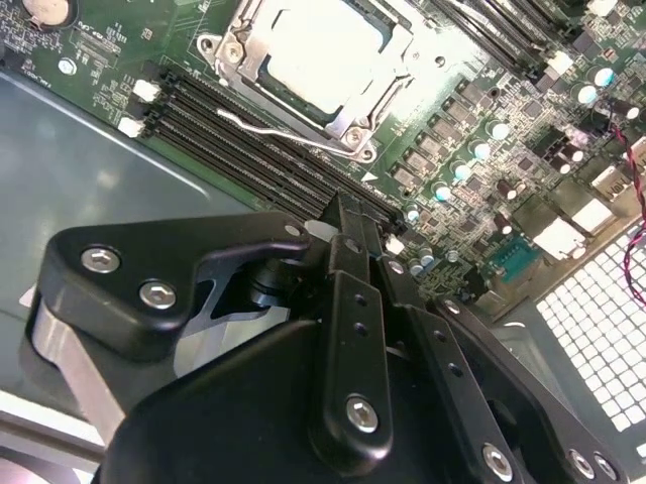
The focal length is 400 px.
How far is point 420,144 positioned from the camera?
0.661 feet

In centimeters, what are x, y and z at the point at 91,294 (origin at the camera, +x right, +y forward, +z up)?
(-3.7, 6.4, -0.9)

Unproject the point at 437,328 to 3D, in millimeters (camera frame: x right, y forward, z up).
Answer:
(28, 96, -21)

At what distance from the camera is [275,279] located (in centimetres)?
10.8

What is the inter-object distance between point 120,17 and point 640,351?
266mm

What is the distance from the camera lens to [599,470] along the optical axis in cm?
7.8

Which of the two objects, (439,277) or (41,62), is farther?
(439,277)

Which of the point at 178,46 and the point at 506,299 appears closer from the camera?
the point at 178,46

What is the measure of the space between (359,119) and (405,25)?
0.05 metres

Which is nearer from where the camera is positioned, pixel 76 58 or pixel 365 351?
pixel 365 351

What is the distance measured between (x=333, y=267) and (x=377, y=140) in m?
0.12

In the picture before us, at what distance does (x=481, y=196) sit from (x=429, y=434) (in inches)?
6.94

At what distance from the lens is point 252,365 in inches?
2.75

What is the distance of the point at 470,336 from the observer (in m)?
0.11

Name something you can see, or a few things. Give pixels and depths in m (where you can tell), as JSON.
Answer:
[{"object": "thin wire locking lever", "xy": [271, 130]}, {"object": "silvery cpu cover", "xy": [234, 52], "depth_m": 0.183}]

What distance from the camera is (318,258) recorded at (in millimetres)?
115

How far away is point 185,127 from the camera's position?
0.20 metres

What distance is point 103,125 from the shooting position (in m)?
0.20
